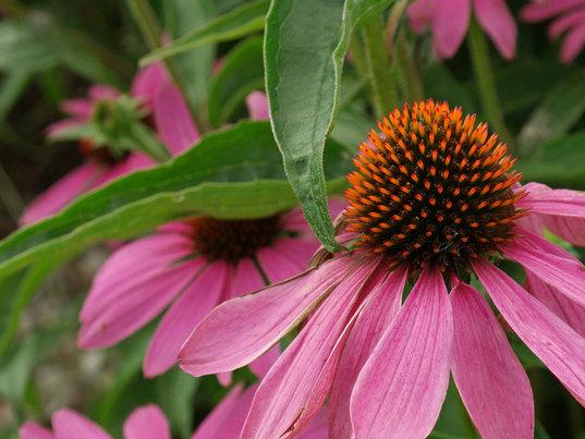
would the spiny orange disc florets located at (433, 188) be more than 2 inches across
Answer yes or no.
no
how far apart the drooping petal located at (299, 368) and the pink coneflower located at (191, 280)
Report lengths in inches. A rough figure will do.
That's roughly 5 inches.
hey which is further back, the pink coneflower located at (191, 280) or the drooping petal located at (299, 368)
I think the pink coneflower.
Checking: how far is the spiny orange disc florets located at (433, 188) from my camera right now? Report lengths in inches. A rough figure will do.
11 inches from the camera.
